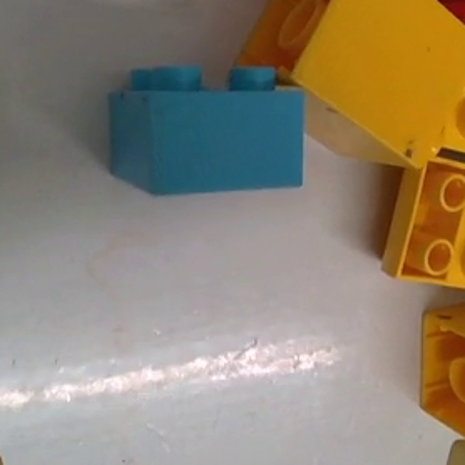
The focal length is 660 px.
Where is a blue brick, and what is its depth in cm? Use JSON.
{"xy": [184, 136], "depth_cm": 12.1}
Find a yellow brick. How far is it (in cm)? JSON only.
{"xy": [348, 30], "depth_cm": 13.0}
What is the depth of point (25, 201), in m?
0.14
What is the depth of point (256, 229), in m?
0.17
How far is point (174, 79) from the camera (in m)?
0.12
